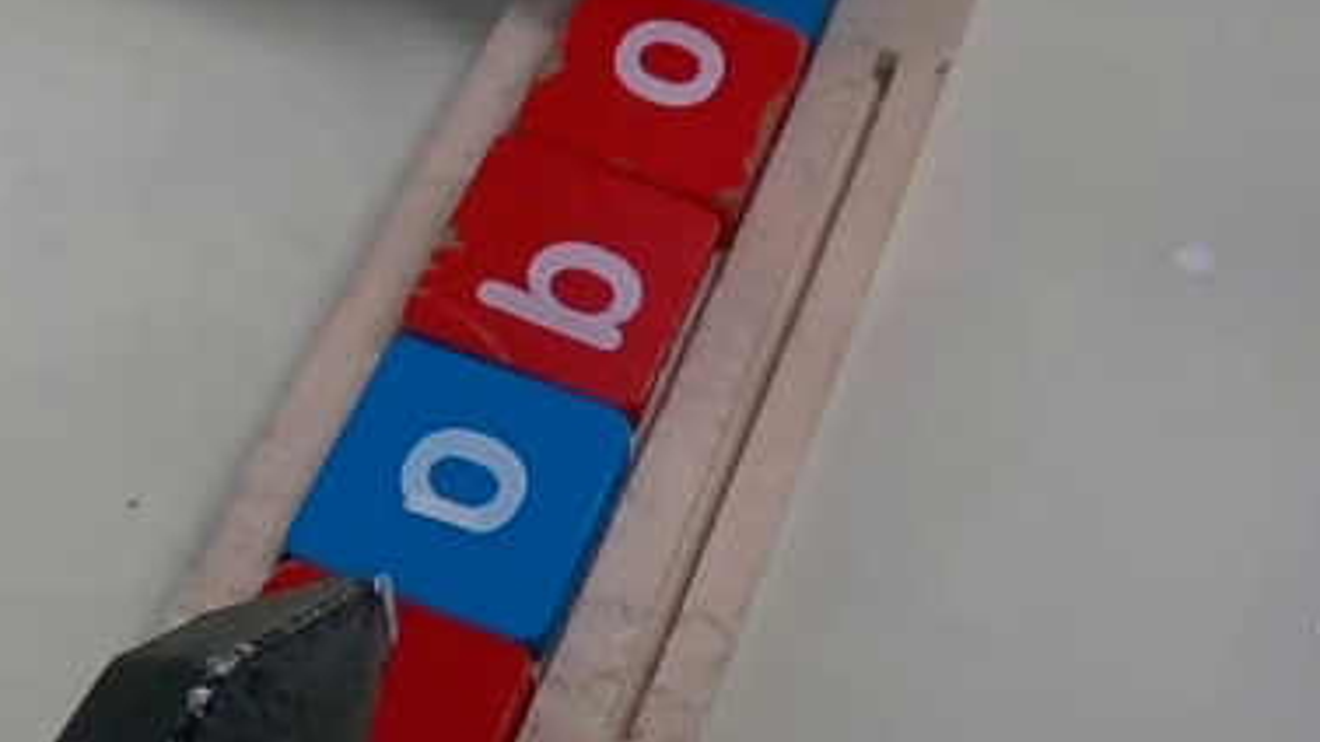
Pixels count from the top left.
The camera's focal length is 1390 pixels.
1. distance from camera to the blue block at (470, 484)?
The depth is 16 cm.
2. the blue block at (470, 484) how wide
It measures about 3 cm.
